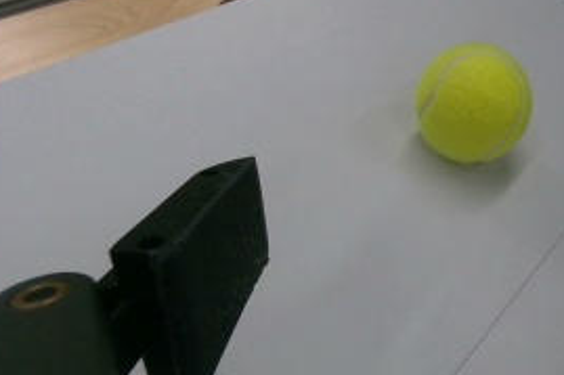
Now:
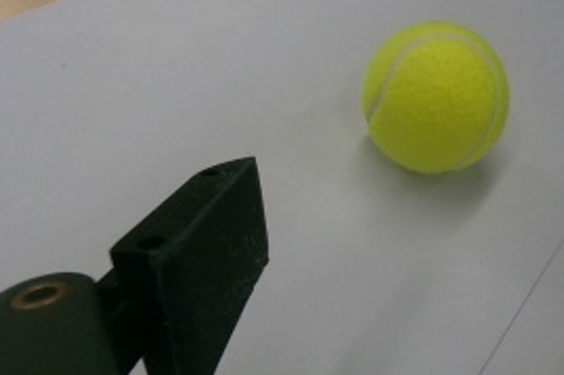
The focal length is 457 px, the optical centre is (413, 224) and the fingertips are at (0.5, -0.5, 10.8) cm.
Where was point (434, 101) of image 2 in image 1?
[473, 100]
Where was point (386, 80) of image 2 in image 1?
[437, 85]
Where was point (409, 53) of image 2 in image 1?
[456, 65]
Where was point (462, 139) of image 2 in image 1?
[494, 132]
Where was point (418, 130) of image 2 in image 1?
[460, 123]
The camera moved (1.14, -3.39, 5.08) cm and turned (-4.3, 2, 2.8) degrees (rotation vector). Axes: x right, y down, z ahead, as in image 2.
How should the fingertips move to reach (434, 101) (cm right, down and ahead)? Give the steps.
Match in image 1: (473, 100)
Lens distortion: small
Without the rotation = (473, 100) rotated by (4.3, -2, -2.8) degrees = (451, 60)
Disparity in y = 60 - 101 = -41 px
Pixels from centre = 60 - 224 = -164 px
Depth = (focal length · move down - pixels from centre · move ahead) / disparity = (457 · (-3.39) - (-164) · 5.08) / (-41) = (-1549.23 - (-833.12)) / (-41) = -716.11 / (-41) = 17.5 cm
Right of the camera = (x - centre x) · depth / focal length = (434 - 413) · 17.5 / 457 = 0.8 cm
Down from the camera = (y - centre y) · depth / focal length = (101 - 224) · 17.5 / 457 = -4.7 cm
From the fingertips = (right, down, depth) - fingertips = (0.8, -4.7, 17.5) - (0.5, -0.5, 10.8) = (0.3, -4.2, 6.7) cm
Would the fingertips close on that exact spot? no
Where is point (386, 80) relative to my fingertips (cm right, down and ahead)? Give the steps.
Match in image 1: (437, 85)
Lens distortion: small
Without the rotation = (437, 85) rotated by (4.3, -2, -2.8) degrees = (414, 46)
Disparity in y = 46 - 80 = -34 px
Pixels from centre = 46 - 224 = -178 px
Depth = (focal length · move down - pixels from centre · move ahead) / disparity = (457 · (-3.39) - (-178) · 5.08) / (-34) = (-1549.23 - (-904.24)) / (-34) = -644.99 / (-34) = 19.0 cm
Right of the camera = (x - centre x) · depth / focal length = (386 - 413) · 19.0 / 457 = -1.1 cm
Down from the camera = (y - centre y) · depth / focal length = (80 - 224) · 19.0 / 457 = -6.0 cm
From the fingertips = (right, down, depth) - fingertips = (-1.1, -6.0, 19.0) - (0.5, -0.5, 10.8) = (-1.6, -5.5, 8.2) cm
Would the fingertips close on that exact spot? no
